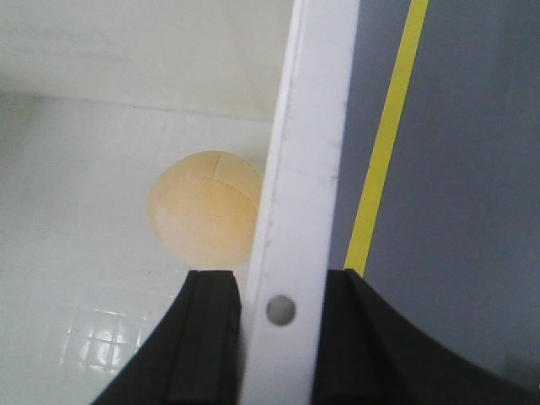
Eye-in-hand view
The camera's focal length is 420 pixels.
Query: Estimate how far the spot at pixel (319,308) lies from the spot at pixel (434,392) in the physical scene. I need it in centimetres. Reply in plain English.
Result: Taking depth into account, the spot at pixel (434,392) and the spot at pixel (319,308) are 2.4cm apart.
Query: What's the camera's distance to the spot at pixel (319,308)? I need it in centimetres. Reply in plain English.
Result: Along the camera's viewing axis, the spot at pixel (319,308) is 8.0cm out.
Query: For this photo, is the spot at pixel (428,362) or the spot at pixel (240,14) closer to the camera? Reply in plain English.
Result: Of the spot at pixel (428,362) and the spot at pixel (240,14), the shallower in depth is the spot at pixel (428,362).
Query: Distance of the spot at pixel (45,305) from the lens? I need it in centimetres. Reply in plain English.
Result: In camera coordinates, the spot at pixel (45,305) has a depth of 32.4cm.
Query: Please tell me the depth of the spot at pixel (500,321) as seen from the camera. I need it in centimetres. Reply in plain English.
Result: In camera coordinates, the spot at pixel (500,321) has a depth of 104.8cm.
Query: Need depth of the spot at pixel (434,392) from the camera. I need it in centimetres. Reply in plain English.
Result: The spot at pixel (434,392) lies at roughly 6.4cm from the camera.
